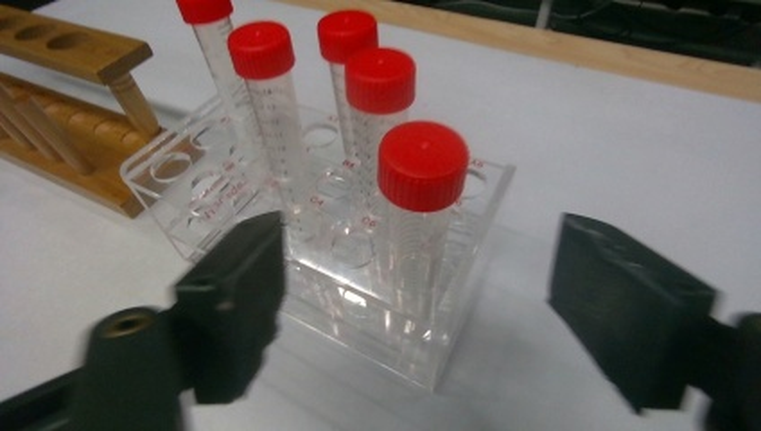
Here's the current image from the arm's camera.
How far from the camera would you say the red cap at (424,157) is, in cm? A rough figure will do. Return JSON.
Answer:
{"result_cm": 9}
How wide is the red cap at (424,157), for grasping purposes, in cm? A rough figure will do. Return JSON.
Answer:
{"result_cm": 2}
